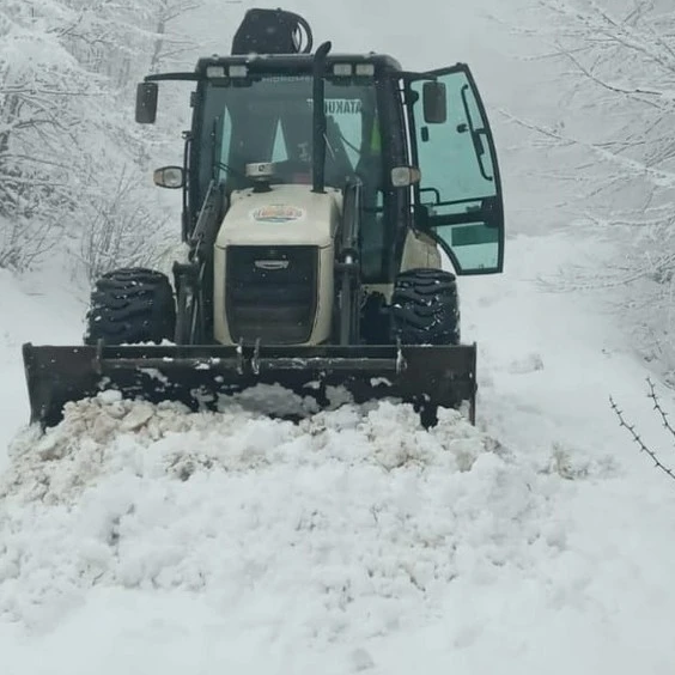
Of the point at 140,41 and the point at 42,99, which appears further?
the point at 140,41

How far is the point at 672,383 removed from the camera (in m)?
11.3

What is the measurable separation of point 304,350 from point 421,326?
2.97 ft

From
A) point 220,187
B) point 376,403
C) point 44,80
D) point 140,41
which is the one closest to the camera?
point 376,403

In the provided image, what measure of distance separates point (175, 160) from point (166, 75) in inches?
572

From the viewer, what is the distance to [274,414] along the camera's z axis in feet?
18.9

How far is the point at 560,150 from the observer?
1170 centimetres

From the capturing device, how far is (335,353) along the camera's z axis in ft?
18.4

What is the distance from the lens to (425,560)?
423 cm

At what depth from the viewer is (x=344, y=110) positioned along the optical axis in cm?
689

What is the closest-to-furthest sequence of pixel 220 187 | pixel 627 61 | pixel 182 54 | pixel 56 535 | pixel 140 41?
pixel 56 535 → pixel 220 187 → pixel 627 61 → pixel 140 41 → pixel 182 54

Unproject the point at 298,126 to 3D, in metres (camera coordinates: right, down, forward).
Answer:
(-0.26, -1.41, 6.84)

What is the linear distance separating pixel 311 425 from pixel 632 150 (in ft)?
25.6

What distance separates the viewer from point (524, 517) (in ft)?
15.6

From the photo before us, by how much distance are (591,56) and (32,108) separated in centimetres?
772

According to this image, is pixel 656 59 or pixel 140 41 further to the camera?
pixel 140 41

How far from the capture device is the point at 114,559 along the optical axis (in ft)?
13.6

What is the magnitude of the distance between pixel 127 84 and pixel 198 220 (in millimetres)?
17589

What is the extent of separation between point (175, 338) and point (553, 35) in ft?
20.2

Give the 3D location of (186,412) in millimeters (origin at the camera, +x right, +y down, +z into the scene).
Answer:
(-826, 408, 5615)

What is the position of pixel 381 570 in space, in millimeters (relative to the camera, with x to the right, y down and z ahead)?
(173, 926, 4137)

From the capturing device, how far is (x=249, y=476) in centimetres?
471

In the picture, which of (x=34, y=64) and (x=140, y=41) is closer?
(x=34, y=64)
